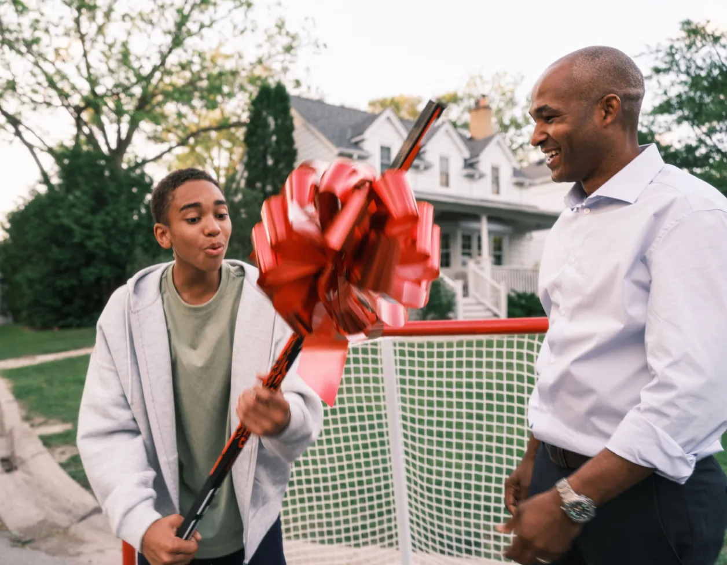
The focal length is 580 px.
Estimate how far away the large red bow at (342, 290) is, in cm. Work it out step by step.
Endpoints: (438, 225), (300, 375)
True span ≈ 32.6 cm
Apparent span = √((438 - 300)² + (375 - 225)²) = 204 px
Distance from the camera = focal length × true span / apparent span = 580 × 32.6 / 204 = 92.7 cm
